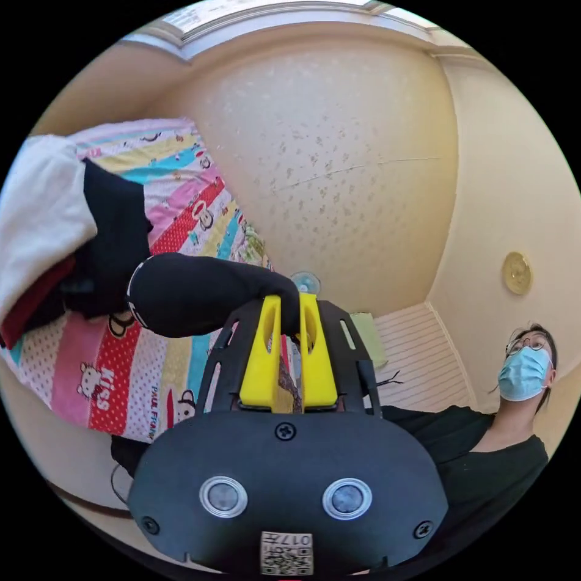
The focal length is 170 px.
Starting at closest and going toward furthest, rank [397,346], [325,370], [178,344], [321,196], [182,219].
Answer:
1. [325,370]
2. [178,344]
3. [182,219]
4. [321,196]
5. [397,346]

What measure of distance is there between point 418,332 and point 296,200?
8.208 ft

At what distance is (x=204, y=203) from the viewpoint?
810 mm

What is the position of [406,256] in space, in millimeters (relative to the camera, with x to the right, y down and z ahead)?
(1325, -403, 1692)

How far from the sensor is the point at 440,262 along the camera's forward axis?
1.776 metres

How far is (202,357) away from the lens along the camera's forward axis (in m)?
0.548

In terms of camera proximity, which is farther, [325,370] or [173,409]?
[173,409]

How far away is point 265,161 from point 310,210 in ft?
1.725

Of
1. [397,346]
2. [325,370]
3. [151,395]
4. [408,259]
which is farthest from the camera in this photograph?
[397,346]

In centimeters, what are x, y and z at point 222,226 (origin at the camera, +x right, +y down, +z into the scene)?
(-40.5, -38.1, 95.1)

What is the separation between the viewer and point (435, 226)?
1400 mm

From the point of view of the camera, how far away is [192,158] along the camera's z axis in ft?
2.332

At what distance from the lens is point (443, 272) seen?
178.1 centimetres

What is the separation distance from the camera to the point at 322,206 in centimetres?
130.7

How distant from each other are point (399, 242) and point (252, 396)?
1.975 meters

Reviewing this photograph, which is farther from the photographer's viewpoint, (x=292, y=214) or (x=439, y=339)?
(x=439, y=339)

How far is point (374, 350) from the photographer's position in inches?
79.04

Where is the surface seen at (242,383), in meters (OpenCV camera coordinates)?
(-0.020, 0.040, 0.065)

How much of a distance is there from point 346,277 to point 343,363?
193.1 centimetres

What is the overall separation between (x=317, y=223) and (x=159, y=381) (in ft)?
4.829

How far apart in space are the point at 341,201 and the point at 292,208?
1.327ft

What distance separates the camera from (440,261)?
177.0cm

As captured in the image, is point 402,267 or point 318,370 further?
point 402,267
